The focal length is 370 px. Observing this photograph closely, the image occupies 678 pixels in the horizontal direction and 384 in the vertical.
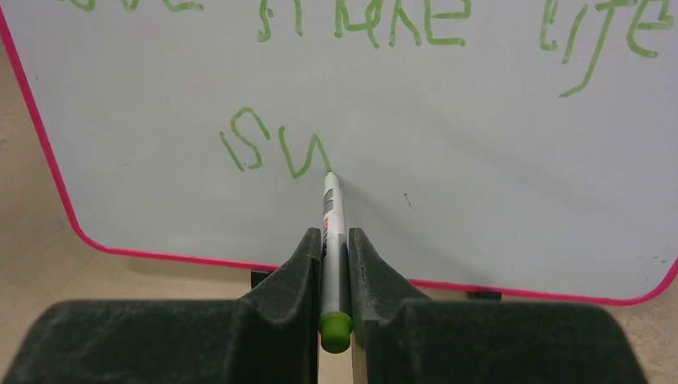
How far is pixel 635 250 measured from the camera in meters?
0.225

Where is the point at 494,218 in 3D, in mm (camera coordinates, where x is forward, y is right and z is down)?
(224, 96, 16)

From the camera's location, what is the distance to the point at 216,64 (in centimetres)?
19.6

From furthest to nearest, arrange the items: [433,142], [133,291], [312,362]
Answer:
[133,291]
[433,142]
[312,362]

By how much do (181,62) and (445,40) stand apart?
0.453 ft

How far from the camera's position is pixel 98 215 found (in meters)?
0.247

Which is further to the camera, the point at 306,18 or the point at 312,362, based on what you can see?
the point at 306,18

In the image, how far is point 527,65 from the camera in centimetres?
18.2

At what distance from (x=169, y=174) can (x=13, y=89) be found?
1.023ft

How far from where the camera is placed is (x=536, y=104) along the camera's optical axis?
19.1 centimetres

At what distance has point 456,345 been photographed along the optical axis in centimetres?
3.2

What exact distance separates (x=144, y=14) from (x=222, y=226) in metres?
0.128

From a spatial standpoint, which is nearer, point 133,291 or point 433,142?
point 433,142

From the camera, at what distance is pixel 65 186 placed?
240mm

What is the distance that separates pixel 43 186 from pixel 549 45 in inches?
16.29

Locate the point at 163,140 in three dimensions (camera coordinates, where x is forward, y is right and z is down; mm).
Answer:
(219, -105, -31)

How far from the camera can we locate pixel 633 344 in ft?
0.831

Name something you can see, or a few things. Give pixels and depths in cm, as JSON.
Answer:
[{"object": "white marker", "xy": [333, 213], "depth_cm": 16.0}]
